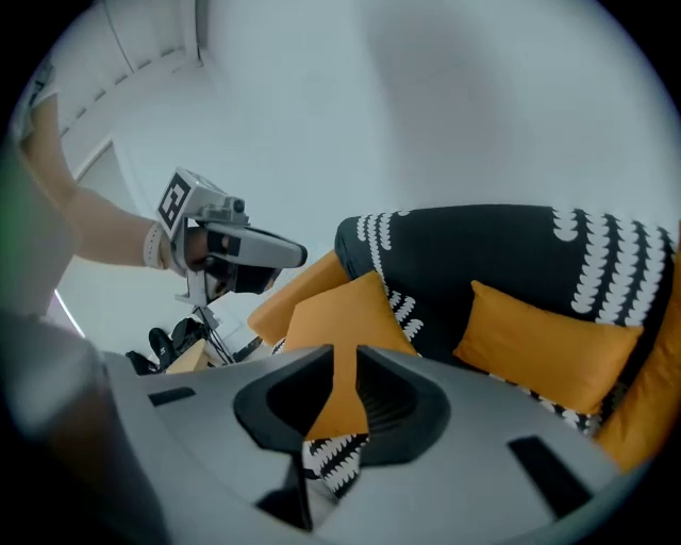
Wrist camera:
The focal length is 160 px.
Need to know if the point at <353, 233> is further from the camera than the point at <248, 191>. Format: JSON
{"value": false}
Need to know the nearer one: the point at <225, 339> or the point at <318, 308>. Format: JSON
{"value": "point at <318, 308>"}
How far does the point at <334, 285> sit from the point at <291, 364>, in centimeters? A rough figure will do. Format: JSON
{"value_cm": 69}
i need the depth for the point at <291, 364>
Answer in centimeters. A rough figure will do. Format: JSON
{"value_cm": 8}
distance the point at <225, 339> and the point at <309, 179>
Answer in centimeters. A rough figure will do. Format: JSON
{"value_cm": 146}
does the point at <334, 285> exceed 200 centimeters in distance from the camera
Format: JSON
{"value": false}
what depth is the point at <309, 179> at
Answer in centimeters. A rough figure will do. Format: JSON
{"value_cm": 78}
